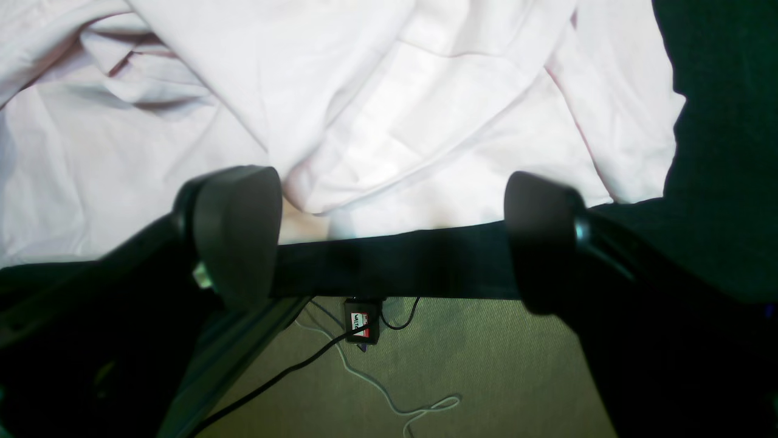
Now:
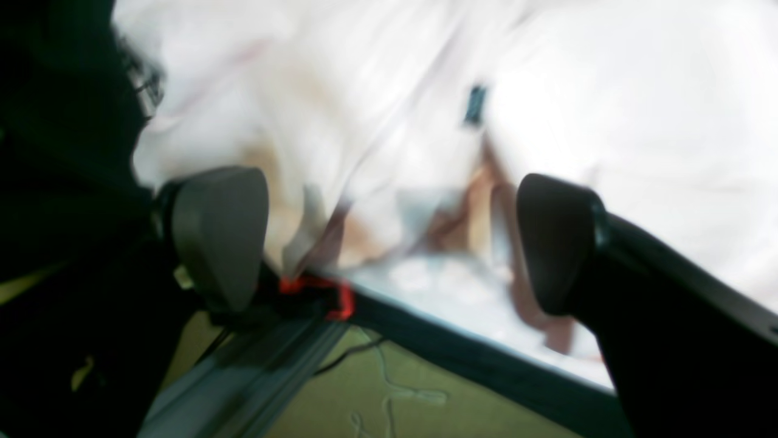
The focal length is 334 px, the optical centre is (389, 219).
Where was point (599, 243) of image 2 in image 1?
on the gripper
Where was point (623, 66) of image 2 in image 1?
out of view
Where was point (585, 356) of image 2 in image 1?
[362, 210]
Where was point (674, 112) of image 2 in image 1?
out of view
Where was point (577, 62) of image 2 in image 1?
out of view
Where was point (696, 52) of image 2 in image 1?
out of view
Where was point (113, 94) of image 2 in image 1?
out of view
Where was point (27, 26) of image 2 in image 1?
out of view
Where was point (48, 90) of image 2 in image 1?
out of view
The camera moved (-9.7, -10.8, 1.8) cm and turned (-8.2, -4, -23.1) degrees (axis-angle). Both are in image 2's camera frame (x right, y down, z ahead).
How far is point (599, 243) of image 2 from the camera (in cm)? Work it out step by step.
In image 1: it moves with the camera, so can't triangulate
Estimated depth ≈ 6.0 cm
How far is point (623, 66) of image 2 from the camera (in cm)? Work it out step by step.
In image 1: out of view, so can't triangulate
Estimated depth ≈ 14.3 cm
